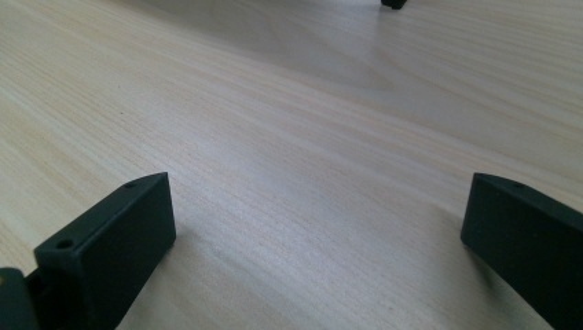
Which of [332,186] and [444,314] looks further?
[332,186]

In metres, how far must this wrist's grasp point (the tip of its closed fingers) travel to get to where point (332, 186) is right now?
0.02

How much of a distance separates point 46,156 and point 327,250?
5.35 inches

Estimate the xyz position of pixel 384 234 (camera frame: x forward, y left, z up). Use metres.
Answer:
(0.117, -0.036, -0.027)

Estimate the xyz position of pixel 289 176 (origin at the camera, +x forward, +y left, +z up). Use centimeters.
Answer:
(13.2, 0.1, -0.5)

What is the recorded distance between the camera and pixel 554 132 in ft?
0.50

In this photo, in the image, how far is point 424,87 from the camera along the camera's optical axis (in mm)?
174

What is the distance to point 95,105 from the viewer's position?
16.0 cm

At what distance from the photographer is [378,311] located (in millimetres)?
100

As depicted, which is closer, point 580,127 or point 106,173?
point 106,173

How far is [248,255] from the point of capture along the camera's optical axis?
4.34 inches

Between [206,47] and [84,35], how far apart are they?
0.09 metres

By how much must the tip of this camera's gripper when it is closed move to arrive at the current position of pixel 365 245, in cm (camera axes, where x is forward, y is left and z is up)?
(0.1, -1.9, -2.4)

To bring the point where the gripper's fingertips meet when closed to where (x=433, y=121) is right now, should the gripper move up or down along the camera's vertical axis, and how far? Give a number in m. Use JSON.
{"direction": "up", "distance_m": 0.029}

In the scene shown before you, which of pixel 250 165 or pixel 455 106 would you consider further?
pixel 455 106

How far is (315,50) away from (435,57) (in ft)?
0.26

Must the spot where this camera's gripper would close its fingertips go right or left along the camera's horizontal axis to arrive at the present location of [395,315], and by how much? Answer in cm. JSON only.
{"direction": "right", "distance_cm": 2.6}

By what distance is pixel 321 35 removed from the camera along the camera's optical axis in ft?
0.68

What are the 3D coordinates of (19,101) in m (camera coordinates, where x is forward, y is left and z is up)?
(0.162, 0.148, 0.035)

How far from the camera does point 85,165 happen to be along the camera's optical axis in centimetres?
13.6

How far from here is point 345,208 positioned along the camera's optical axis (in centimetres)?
12.3

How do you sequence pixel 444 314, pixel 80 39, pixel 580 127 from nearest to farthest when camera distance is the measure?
pixel 444 314
pixel 580 127
pixel 80 39

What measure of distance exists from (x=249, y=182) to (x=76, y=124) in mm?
98

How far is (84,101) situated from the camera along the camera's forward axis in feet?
0.53

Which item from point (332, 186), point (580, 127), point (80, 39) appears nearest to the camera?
point (332, 186)

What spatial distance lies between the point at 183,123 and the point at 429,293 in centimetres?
13.1

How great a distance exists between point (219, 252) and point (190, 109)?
0.08 meters
